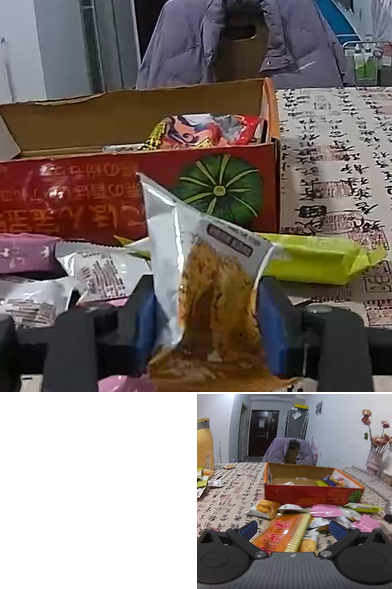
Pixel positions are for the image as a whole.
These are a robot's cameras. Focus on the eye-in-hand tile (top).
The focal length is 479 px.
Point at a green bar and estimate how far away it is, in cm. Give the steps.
Pixel: (311, 257)
Endpoints: (321, 284), (324, 237)
Apparent size = √((324 − 321)² + (284 − 237)²) = 47 px
Physical size ≈ 2.5 cm
Distance from the camera = focal length × physical size ÷ apparent size = 479 × 2.5 ÷ 47 = 25.5 cm
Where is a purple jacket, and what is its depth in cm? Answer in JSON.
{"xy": [180, 41], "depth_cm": 130.5}
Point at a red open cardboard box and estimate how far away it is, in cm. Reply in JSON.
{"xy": [80, 181], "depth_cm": 30.8}
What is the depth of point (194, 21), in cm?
129.8
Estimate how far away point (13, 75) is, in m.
2.826
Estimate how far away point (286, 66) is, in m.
1.258
